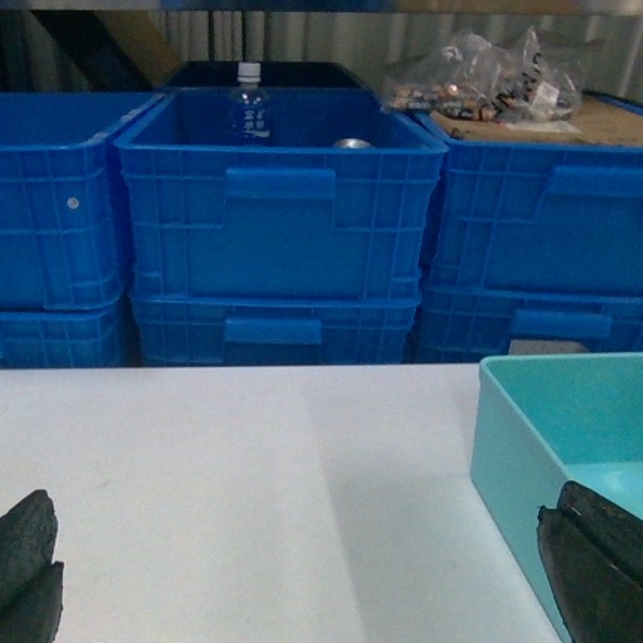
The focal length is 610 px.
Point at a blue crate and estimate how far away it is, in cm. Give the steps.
Position in the image: (294, 220)
Edge pixels: (130, 194), (430, 194)
Size in the image = 430 − 130 = 300 px
Real size ≈ 28.5 cm
Distance from the camera = focal length × real size ÷ size in the image = 610 × 28.5 ÷ 300 = 58.0 cm
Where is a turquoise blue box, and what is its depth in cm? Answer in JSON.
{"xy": [633, 455], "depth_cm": 47.4}
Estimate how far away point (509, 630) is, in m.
0.350
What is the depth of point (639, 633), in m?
0.080
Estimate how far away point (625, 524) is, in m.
0.088
